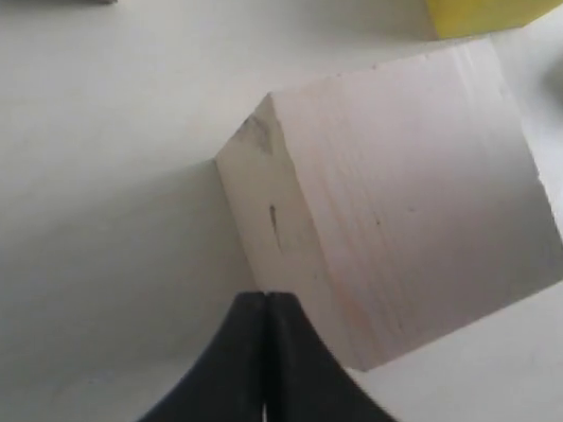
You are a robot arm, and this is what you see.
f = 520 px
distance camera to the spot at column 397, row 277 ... 5.4 in
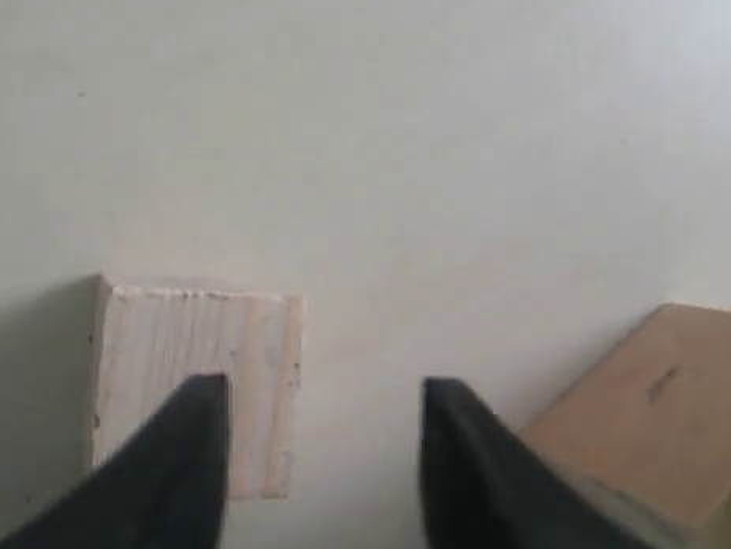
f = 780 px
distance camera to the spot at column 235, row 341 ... 7.2 in
